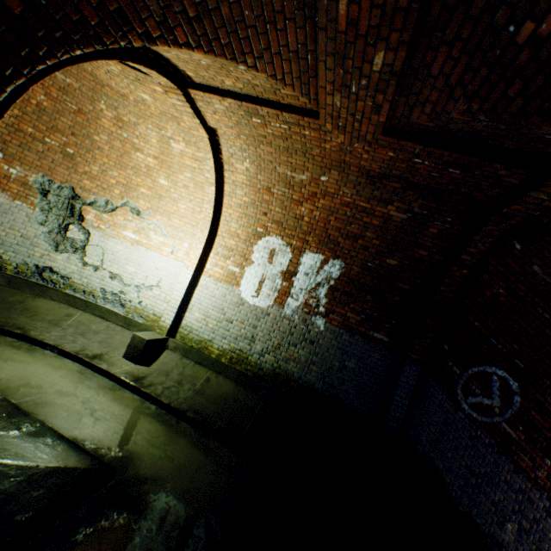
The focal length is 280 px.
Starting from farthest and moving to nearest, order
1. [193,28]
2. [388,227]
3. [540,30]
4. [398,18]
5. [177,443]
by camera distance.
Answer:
[388,227], [177,443], [193,28], [398,18], [540,30]

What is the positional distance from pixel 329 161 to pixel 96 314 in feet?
19.7

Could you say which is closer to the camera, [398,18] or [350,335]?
[398,18]

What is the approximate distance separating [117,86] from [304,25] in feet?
12.6

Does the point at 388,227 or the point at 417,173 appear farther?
the point at 388,227

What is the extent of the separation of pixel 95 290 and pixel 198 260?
102 inches

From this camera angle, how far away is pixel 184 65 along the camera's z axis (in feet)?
11.8

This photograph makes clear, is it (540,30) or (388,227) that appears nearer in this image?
(540,30)

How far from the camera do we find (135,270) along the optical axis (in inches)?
259

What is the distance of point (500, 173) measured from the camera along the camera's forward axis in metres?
3.25

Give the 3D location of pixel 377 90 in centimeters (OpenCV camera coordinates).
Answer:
(105, -191, 285)

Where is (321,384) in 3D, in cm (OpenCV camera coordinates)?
(93, 221, 558)

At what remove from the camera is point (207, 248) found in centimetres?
644

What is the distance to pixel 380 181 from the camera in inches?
175

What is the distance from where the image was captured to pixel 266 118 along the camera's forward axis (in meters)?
4.00

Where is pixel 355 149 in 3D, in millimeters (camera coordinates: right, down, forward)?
(1121, -1775, 3877)

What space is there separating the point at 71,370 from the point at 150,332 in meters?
1.56

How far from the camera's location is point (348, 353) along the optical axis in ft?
18.3

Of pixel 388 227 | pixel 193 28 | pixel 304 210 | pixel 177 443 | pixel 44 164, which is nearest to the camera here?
pixel 193 28

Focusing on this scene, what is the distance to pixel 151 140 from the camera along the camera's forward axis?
5.81 metres

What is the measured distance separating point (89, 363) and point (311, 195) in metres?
5.05

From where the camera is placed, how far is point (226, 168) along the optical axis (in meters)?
5.65

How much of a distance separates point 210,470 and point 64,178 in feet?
21.7
